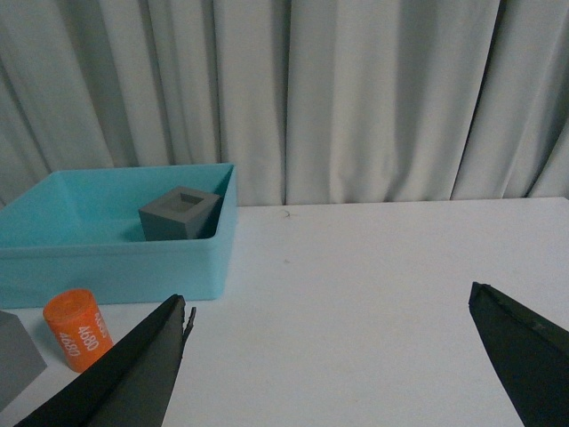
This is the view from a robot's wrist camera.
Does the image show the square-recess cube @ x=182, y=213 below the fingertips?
no
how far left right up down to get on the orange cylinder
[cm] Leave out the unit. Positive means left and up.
22.0, -18.8
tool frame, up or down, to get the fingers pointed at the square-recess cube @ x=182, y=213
down
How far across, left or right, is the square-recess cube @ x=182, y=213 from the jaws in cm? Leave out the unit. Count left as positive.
15.5
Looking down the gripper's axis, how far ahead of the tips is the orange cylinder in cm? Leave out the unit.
17.6
